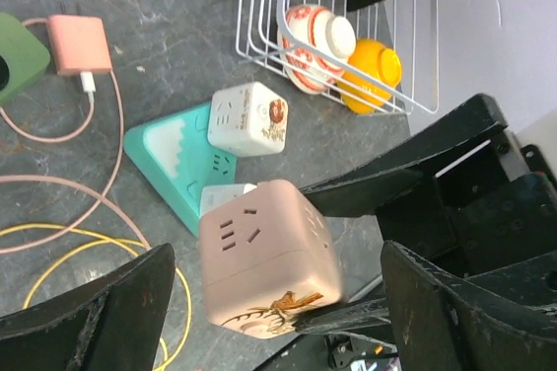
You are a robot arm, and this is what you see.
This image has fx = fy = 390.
**Question:** Relative to where the hand is now, is the white cube at pixel x=249, y=113 left or right?
**Answer:** left

**Question:** In this image, how far are the gripper's fingertips from the white charger at pixel x=214, y=195, in cm? Leave out the unit.
**Answer:** 22.3

**Question:** How far in front of the end effector tip, along its axis, is the white cube at pixel x=249, y=113, in cm? Leave out the unit.
**Answer:** 20.3

